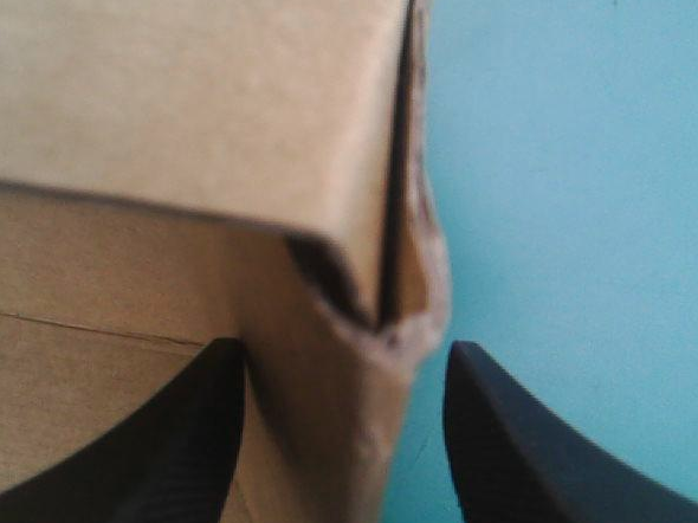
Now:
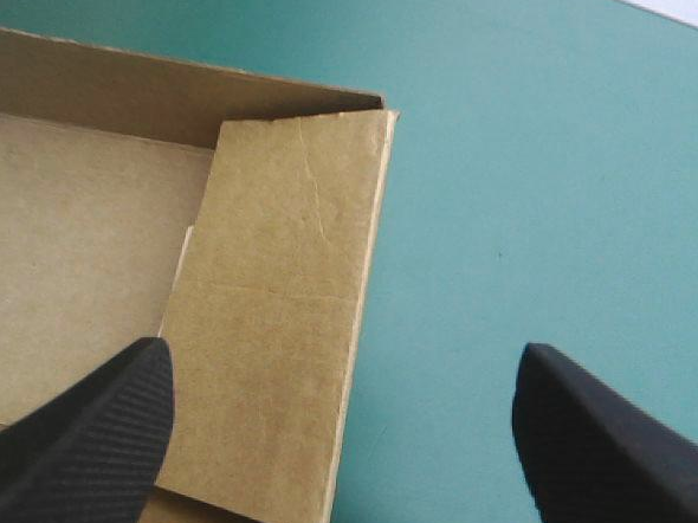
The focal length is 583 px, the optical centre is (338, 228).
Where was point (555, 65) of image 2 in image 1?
out of view
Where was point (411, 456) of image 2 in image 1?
[478, 325]
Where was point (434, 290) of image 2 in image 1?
[503, 84]
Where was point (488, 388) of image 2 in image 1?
[592, 223]
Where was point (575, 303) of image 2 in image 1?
out of view
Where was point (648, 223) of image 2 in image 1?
out of view
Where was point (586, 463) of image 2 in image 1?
on the gripper
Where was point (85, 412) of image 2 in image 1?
on the gripper
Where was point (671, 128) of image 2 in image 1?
out of view
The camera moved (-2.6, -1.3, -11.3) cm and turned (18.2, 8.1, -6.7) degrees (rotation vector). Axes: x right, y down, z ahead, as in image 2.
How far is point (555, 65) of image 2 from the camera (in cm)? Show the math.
Match in image 1: out of view, so can't triangulate
Estimated depth ≈ 39.8 cm
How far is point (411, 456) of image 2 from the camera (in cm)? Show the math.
Match in image 1: (478, 325)
Lens distortion: small
Without the rotation = (478, 325) rotated by (-18.2, -8.1, 6.7) degrees = (379, 541)
Parallax in y = 541 - 456 = 85 px
Pixels from centre = 541 - 228 = 313 px
Depth = (focal length × move down - pixels from centre × move ahead) / parallax = (583 × (-1.3) - 313 × (-11.3)) / 85 = (-757.9 - (-3536.9)) / 85 = 2779 / 85 = 32.7 cm
